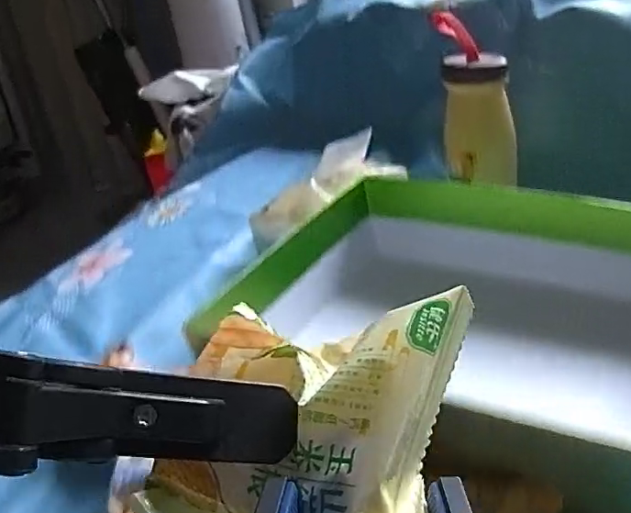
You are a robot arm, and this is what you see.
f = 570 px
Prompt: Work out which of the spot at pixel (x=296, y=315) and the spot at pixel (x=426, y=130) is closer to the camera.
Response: The spot at pixel (x=296, y=315).

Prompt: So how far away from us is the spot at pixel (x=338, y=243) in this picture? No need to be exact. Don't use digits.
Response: Forty-two centimetres.

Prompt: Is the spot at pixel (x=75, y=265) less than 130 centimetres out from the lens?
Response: Yes.

